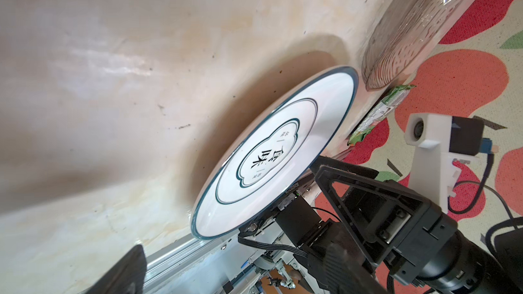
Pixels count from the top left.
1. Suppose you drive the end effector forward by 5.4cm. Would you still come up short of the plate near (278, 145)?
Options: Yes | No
Yes
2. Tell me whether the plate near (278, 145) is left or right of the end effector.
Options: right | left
right
